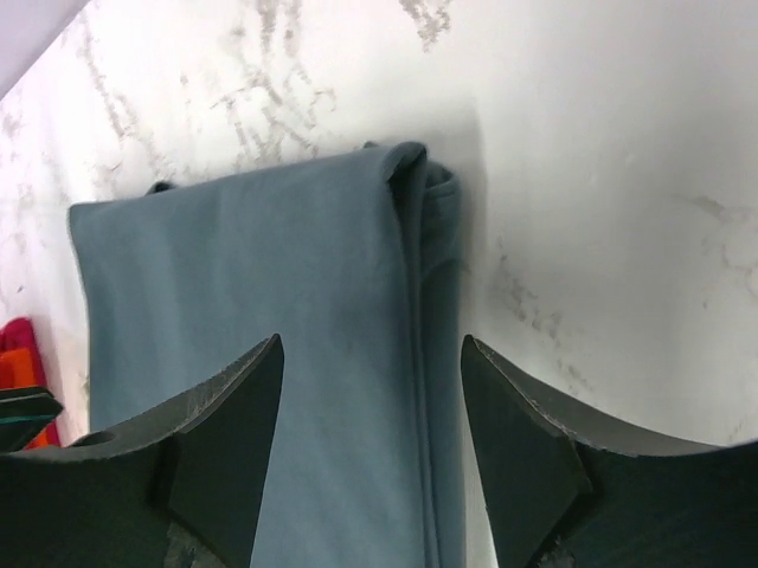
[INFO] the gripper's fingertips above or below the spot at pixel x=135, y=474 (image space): above
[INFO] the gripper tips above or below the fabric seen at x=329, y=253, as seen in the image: below
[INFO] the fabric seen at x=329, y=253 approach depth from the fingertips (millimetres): 30
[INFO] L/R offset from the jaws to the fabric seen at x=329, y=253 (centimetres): left 1.4
